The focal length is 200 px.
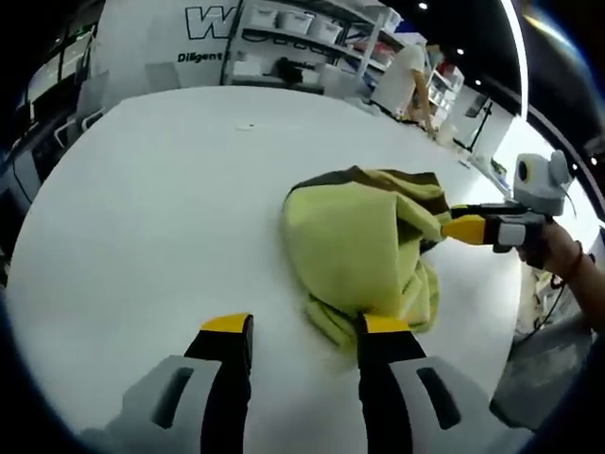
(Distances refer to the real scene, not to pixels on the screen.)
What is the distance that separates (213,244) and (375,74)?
3.61 metres

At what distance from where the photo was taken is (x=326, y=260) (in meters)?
0.12

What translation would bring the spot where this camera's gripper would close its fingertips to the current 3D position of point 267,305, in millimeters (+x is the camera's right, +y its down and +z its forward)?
(-25, 6, 9)

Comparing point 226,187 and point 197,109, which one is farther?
point 197,109

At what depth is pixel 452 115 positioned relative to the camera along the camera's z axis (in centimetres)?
327.6

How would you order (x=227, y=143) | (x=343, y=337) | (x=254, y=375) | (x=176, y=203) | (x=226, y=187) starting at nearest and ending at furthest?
(x=254, y=375) → (x=343, y=337) → (x=176, y=203) → (x=226, y=187) → (x=227, y=143)

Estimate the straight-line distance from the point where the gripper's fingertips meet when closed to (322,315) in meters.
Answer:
0.02

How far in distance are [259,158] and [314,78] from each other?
2284 mm

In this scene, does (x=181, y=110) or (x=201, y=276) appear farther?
(x=181, y=110)

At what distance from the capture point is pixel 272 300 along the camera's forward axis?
0.14 metres

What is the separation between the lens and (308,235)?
0.13m

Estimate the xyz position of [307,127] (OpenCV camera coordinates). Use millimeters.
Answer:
(1, -231, 426)

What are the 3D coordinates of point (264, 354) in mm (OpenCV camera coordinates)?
(-28, 82, 108)

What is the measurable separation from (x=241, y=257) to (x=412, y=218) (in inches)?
5.27

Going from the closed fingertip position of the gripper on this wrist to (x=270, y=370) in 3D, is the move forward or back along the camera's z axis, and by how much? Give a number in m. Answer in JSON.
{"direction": "back", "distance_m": 0.022}

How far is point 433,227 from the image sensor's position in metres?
0.14

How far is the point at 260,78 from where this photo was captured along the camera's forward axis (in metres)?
1.52

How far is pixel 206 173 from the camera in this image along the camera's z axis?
217 mm

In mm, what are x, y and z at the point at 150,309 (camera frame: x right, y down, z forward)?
(-111, 59, 101)

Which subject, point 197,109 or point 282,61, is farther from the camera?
point 282,61

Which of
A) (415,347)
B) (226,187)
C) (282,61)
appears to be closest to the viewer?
(415,347)

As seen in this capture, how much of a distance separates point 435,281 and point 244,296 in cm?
17.1

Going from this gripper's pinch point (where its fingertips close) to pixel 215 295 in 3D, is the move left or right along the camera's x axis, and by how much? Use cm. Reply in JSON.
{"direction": "left", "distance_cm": 6.3}

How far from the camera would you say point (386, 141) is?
0.54 meters

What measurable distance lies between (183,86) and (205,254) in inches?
99.55

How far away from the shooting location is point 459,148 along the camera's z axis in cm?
140.7

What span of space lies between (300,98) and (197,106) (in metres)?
0.44
